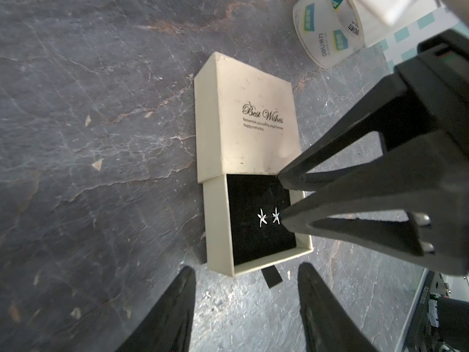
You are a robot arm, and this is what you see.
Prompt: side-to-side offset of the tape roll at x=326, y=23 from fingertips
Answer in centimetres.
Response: right: 10

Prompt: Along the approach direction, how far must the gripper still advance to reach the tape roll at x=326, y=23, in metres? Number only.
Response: 0.25

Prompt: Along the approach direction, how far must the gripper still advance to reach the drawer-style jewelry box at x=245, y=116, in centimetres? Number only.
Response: 8

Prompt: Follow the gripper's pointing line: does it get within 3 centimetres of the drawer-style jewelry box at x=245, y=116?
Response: no

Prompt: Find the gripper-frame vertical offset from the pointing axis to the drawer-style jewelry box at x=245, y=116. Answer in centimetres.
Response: up: 5

